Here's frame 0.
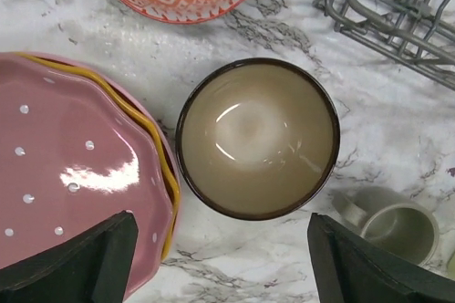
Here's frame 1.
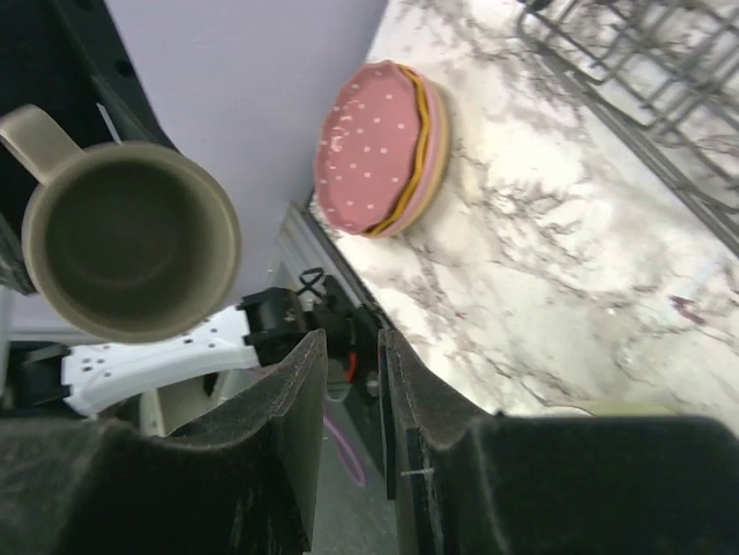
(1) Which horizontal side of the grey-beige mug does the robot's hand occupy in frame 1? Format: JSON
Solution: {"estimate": "right"}
